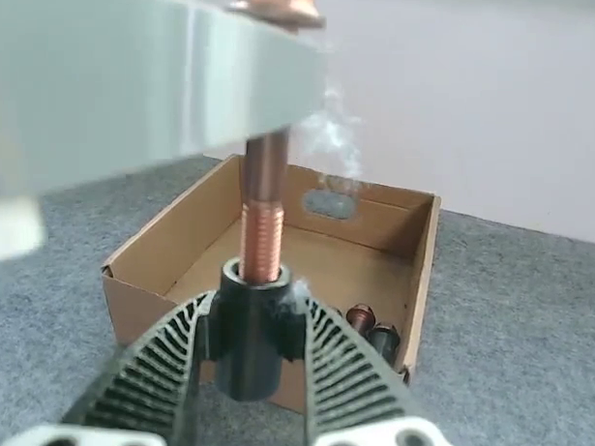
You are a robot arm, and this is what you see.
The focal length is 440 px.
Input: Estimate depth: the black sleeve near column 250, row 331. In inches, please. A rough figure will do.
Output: 4 in.
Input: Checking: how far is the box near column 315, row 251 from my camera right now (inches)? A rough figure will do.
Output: 16 in.
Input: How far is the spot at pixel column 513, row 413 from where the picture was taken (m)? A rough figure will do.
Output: 0.27 m.
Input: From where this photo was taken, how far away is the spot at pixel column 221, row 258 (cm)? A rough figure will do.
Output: 38 cm.
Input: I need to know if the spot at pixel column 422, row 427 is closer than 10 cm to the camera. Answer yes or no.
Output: Yes.
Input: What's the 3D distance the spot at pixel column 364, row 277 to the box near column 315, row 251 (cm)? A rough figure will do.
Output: 5 cm.
